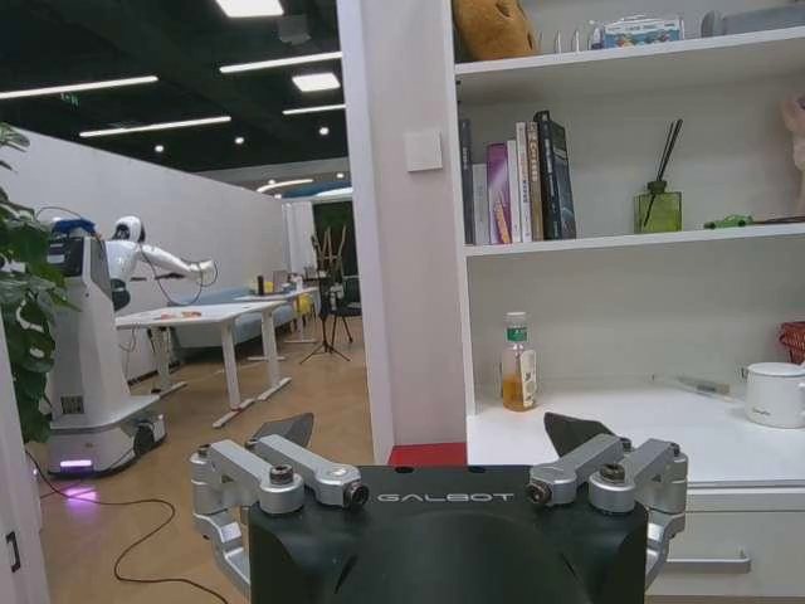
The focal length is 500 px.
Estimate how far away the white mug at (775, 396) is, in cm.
87.1
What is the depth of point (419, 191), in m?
1.207
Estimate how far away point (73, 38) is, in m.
5.728
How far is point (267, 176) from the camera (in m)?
6.876
